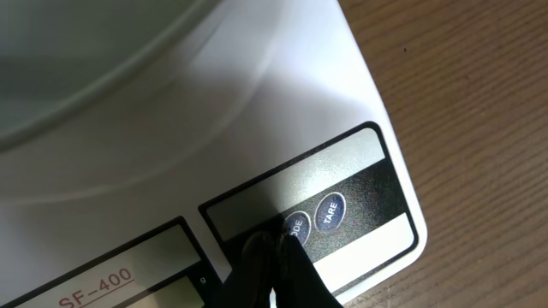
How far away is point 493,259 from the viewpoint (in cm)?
13.2

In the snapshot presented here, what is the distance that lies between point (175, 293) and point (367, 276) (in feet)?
0.233

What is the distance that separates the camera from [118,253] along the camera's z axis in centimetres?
8.6

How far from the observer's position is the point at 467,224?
0.129m

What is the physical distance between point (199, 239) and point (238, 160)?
0.097 ft

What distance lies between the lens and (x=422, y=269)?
12.7 centimetres

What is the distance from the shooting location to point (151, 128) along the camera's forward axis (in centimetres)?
8.4

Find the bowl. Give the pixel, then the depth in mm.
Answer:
(86, 51), 89 mm

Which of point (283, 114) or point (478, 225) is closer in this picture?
point (283, 114)

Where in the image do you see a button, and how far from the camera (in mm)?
(298, 227), 98 mm

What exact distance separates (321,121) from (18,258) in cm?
10.1

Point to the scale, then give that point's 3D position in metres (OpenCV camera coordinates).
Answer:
(256, 136), at (-0.006, -0.006, 0.090)

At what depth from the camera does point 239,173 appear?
90mm

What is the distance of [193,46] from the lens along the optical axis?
0.280ft

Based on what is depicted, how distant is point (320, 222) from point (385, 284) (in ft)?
0.176

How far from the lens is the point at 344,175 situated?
98mm

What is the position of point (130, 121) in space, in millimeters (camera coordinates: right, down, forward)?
(-44, -10, 83)

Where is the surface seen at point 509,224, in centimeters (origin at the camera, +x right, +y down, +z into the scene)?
(11.3, 3.4, 13.3)

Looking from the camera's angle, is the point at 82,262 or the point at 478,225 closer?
the point at 82,262

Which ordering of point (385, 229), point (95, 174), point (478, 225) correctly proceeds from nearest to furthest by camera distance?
point (95, 174) < point (385, 229) < point (478, 225)
